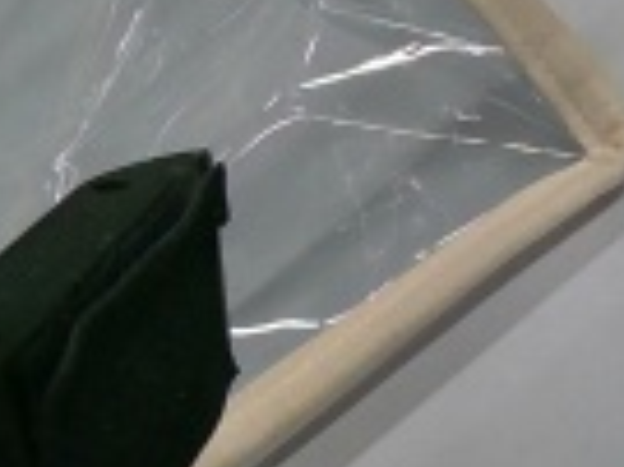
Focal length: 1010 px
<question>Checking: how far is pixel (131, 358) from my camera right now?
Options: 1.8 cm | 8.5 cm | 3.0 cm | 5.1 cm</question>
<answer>8.5 cm</answer>
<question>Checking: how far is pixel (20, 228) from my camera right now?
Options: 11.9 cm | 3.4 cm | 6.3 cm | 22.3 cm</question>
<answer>22.3 cm</answer>
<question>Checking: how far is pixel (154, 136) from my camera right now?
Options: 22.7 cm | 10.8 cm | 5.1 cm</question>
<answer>22.7 cm</answer>
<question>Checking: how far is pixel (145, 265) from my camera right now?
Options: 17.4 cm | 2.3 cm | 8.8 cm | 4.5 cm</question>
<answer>8.8 cm</answer>
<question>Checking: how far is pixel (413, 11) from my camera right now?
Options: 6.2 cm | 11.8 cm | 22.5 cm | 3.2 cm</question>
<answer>22.5 cm</answer>
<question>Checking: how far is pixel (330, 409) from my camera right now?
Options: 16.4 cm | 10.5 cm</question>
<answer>16.4 cm</answer>
